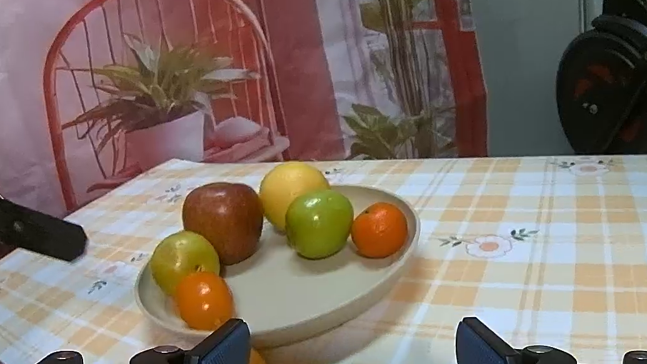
Q: Sliding the red apple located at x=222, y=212 straight sideways out of the frame, which way is the shorter trip, left or right?
A: left
Q: A card covers exactly one half of the image, left or right. Which half must it be if the red apple is showing?
A: right
